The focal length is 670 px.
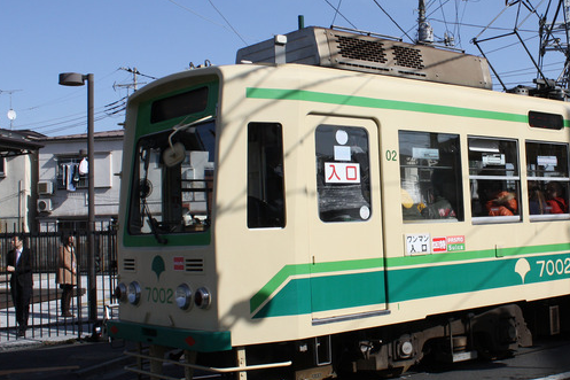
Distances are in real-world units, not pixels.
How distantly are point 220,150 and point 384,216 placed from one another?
5.88 feet

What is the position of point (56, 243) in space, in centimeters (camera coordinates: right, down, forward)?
(-450, 106, 1321)

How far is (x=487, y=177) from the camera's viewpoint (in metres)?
7.66

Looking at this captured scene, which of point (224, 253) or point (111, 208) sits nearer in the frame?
point (224, 253)

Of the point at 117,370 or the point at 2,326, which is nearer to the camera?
the point at 117,370

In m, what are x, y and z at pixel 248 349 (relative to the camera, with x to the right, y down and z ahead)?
(-0.34, 1.46, 6.12)

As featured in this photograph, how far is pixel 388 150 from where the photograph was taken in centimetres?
672

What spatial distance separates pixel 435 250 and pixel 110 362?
4.54 m

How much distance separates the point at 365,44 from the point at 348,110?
49.5 inches

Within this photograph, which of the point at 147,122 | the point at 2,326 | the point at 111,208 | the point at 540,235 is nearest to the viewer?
the point at 147,122

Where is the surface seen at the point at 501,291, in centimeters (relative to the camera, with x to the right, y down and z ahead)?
(244, 114, 760)

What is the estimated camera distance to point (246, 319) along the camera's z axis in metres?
5.80

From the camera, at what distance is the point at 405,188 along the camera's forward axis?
22.5ft

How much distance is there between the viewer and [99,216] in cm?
3033

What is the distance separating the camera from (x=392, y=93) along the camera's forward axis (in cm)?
689

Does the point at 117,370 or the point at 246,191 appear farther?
the point at 117,370

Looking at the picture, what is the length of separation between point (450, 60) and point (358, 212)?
2.80m

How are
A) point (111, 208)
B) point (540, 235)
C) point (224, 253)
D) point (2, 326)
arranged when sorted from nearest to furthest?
point (224, 253) < point (540, 235) < point (2, 326) < point (111, 208)

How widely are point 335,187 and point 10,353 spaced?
22.1 ft

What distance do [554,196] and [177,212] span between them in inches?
191

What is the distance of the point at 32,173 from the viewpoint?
32.5 meters

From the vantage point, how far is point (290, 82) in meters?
6.21

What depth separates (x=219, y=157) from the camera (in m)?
5.90
